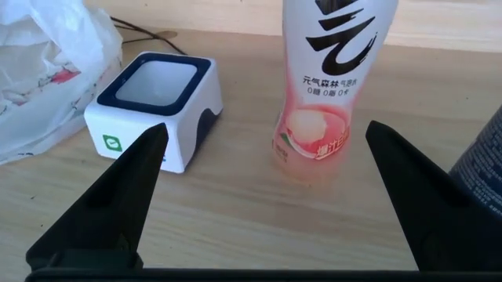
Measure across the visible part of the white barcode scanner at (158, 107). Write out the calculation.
Real size ≈ 10.9 cm
Endpoints: (99, 94), (214, 120)
Apparent size = √((214 - 99)² + (120 - 94)²) = 118 px
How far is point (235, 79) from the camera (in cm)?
37.8
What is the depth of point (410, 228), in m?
0.090
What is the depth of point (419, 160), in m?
0.092
